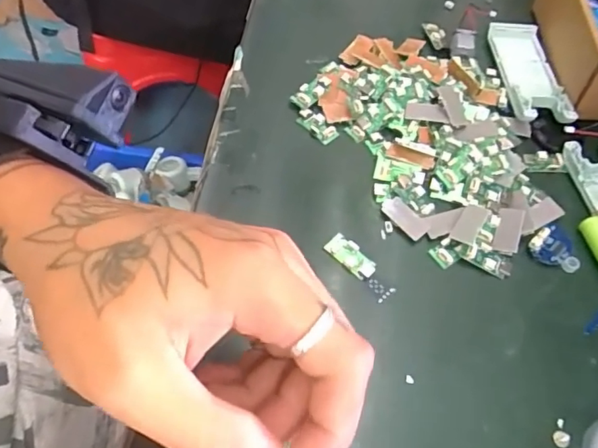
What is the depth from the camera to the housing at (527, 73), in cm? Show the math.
Edges: (514, 23), (560, 123)
True size parallel to the image plane ~ 8.3 cm
Size in pixels = sqrt((560 - 514)**2 + (123 - 23)**2) = 110 px
Focal length ~ 530 px
Distance = focal length * true size / size in pixels = 530 * 8.3 / 110 = 40.0 cm
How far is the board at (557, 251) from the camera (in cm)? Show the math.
Edges: (536, 232), (575, 272)
True size parallel to the image plane ~ 3.4 cm
Size in pixels = sqrt((575 - 536)**2 + (272 - 232)**2) = 56 px
Distance = focal length * true size / size in pixels = 530 * 3.4 / 56 = 32.2 cm
